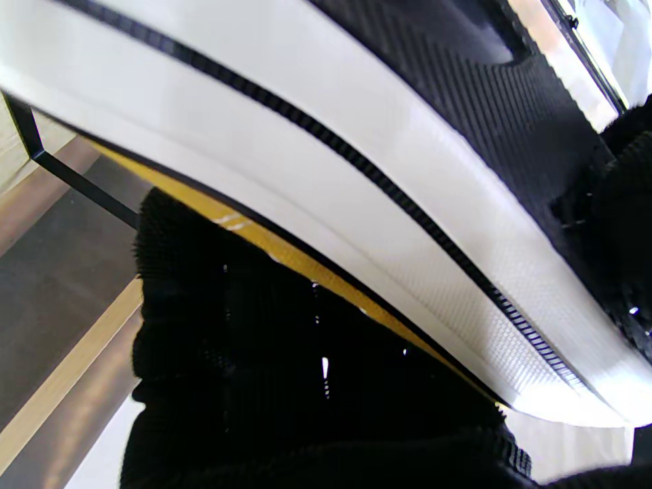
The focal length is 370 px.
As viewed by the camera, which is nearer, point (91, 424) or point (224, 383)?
point (224, 383)

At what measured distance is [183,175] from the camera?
0.065 m

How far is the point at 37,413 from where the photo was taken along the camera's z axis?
20.0 centimetres

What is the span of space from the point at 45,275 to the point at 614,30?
1.391m

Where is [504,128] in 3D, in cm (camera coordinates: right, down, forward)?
(3.1, -2.0, 6.2)

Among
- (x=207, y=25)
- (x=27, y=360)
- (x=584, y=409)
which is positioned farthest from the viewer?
(x=27, y=360)

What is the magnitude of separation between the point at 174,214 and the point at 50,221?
16.39 inches

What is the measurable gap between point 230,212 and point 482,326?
0.182 feet

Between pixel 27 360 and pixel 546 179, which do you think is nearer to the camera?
pixel 546 179

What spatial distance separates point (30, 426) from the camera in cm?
19.8

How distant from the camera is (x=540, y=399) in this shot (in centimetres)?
8.5

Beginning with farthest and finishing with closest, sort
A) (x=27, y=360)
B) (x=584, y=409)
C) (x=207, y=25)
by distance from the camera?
(x=27, y=360)
(x=584, y=409)
(x=207, y=25)

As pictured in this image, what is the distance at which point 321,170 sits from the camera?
0.208ft

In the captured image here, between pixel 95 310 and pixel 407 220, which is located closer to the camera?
pixel 407 220

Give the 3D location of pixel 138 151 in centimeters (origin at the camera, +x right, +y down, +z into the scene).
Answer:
(-3.1, -1.5, 6.3)

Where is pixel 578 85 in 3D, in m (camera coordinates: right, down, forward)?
(0.571, -0.358, 0.795)

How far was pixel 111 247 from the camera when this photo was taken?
0.443m

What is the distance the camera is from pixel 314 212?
0.067 meters

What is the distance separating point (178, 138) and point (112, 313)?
20.6cm

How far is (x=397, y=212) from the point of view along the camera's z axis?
6.6 centimetres

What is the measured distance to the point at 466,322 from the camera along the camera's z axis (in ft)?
0.249

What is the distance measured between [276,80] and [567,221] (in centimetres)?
5.8

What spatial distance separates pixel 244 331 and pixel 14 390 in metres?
0.430
